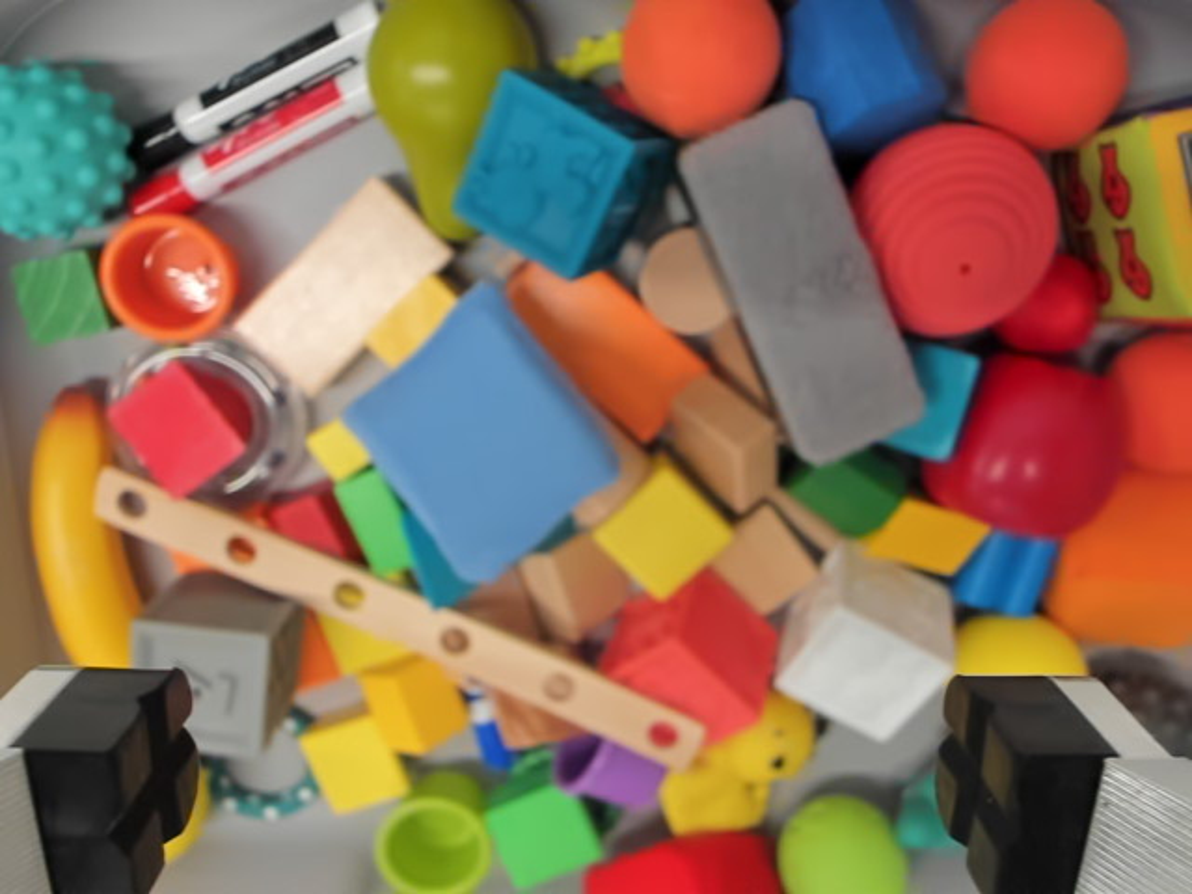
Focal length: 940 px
**Question:** Work out which of the blue cushion block at pixel (x=477, y=429) and the yellow banana at pixel (x=88, y=587) is closer to the camera.
**Answer:** The blue cushion block

**Question:** I'd like to know the width of the blue cushion block at pixel (x=477, y=429).
**Answer:** 7.6 centimetres

